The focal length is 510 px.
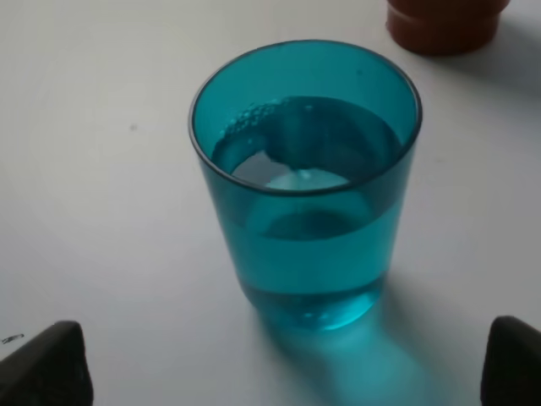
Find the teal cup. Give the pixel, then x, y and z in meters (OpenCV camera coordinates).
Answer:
[304, 182], at (0.013, -0.009, 0.208)

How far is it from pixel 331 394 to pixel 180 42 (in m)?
0.251

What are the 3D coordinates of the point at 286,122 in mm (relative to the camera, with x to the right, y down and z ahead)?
(6, -31, 196)

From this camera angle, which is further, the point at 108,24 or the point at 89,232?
the point at 108,24

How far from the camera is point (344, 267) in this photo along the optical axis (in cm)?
16.8

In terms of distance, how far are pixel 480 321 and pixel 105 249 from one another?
0.559 feet

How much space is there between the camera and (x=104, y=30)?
0.368 metres

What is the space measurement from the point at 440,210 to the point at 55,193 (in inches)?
7.75

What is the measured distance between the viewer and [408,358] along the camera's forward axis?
20.3 centimetres

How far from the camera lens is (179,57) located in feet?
1.114

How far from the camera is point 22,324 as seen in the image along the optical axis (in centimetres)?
22.8

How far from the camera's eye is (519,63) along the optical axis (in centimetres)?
30.3

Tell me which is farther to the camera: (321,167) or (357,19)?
(357,19)

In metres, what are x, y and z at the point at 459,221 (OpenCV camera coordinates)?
(0.087, 0.008, 0.241)

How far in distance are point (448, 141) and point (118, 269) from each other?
17.8 centimetres

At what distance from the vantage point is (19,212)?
26.8cm

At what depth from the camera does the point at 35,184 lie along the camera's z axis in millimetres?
280

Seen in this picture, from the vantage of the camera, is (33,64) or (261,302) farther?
(33,64)
